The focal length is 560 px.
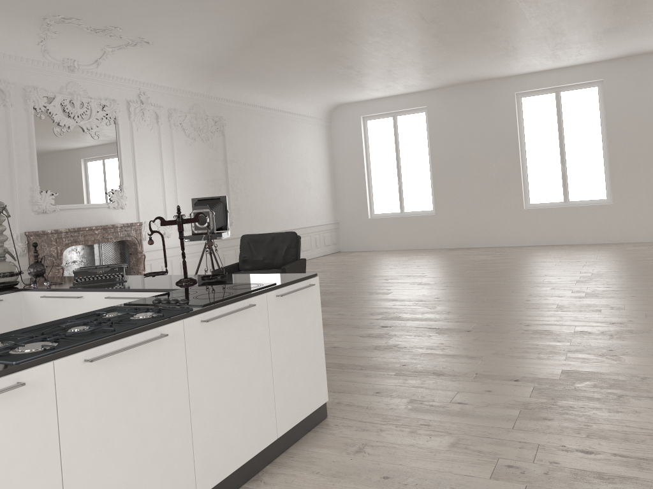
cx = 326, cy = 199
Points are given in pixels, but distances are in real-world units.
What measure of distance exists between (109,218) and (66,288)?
188 inches

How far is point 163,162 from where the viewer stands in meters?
9.27

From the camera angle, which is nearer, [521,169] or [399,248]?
[521,169]

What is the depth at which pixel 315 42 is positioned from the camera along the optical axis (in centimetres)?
877

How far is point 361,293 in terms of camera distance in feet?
26.1

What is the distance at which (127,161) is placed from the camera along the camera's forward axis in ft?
28.3

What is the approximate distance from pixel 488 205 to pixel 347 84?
4276mm

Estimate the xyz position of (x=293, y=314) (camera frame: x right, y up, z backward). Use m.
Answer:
(-0.18, -0.65, -3.18)

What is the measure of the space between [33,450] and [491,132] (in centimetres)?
1232

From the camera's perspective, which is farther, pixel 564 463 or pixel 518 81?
pixel 518 81

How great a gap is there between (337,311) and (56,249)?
3535 millimetres

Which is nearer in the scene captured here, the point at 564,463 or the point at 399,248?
the point at 564,463

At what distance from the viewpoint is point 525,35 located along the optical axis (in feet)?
30.5

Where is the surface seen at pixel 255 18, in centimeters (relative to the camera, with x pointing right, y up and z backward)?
(-94, 240, -744)

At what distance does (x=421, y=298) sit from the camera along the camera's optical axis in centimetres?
719

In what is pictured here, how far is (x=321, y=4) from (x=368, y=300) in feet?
12.6

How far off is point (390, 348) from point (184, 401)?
112 inches

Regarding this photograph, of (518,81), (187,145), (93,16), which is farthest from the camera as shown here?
(518,81)

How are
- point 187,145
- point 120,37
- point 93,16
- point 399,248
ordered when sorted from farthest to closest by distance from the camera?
point 399,248 → point 187,145 → point 120,37 → point 93,16

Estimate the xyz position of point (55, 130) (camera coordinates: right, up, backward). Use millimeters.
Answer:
(-3634, 929, -7550)

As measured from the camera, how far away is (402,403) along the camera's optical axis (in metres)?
3.58

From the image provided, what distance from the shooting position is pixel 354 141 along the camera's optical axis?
14.5 m

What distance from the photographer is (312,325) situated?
11.0ft
